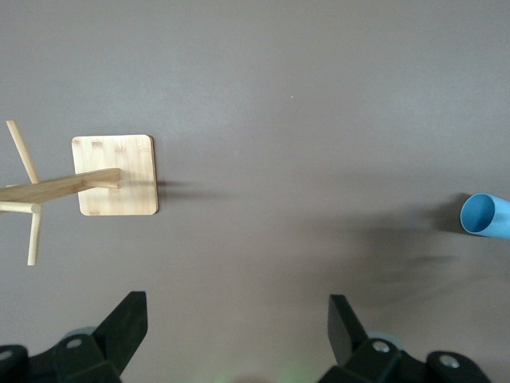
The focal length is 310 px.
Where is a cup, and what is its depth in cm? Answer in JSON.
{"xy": [486, 216], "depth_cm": 58.2}
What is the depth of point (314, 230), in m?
0.626
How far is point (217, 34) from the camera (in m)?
0.568
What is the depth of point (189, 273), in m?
0.653
